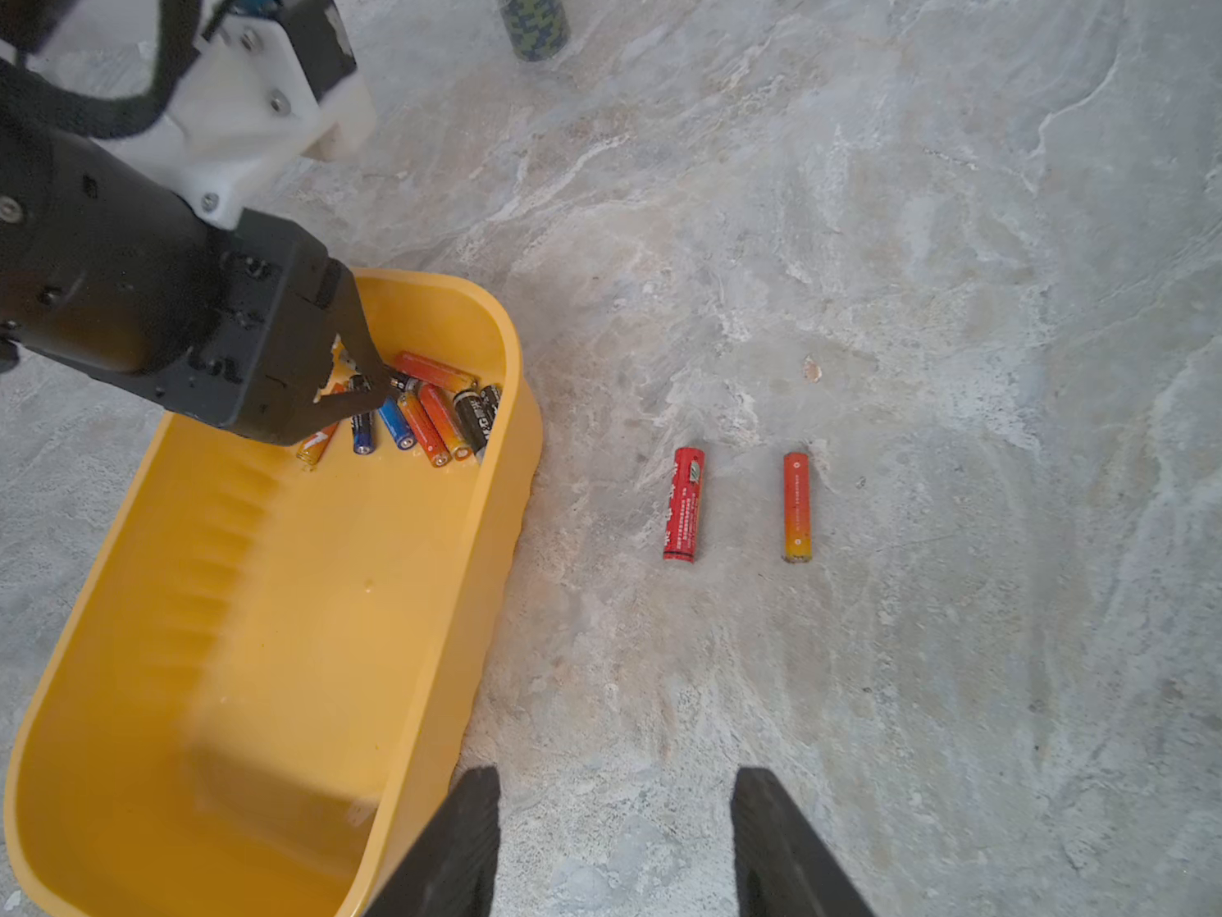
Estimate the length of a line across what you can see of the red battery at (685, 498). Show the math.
Actual span ~ 4.7 cm
Edge pixels: (679, 559), (691, 447)
Span in the image = sqrt((691 - 679)**2 + (559 - 447)**2) = 113 px
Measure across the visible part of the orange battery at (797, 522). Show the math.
Actual span ~ 4.4 cm
Edge pixels: (797, 452), (798, 562)
Span in the image = sqrt((798 - 797)**2 + (562 - 452)**2) = 110 px
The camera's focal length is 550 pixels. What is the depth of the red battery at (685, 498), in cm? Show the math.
Depth = focal length * actual span / span in the image = 550 * 4.7 / 113 = 22.9 cm
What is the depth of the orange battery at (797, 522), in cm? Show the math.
Depth = focal length * actual span / span in the image = 550 * 4.4 / 110 = 22.0 cm
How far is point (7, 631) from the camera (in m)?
0.327
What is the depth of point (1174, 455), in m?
0.215
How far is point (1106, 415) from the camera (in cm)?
22.5
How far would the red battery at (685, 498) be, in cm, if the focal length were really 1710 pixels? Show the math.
Depth = focal length * actual span / span in the image = 1710 * 4.7 / 113 = 71.1 cm
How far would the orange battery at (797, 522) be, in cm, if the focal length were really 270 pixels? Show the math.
Depth = focal length * actual span / span in the image = 270 * 4.4 / 110 = 10.8 cm
